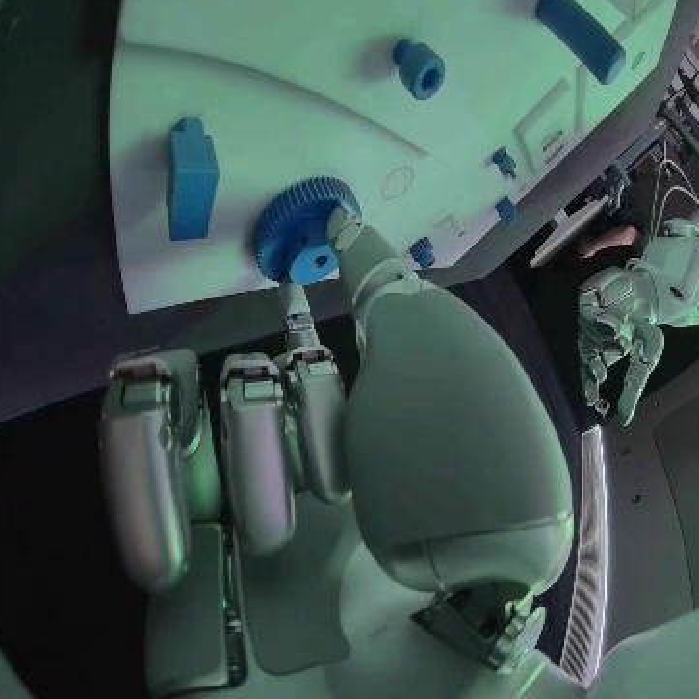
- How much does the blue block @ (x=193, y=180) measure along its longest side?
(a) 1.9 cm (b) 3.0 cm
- b
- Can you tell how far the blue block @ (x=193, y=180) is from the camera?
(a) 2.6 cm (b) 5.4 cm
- b
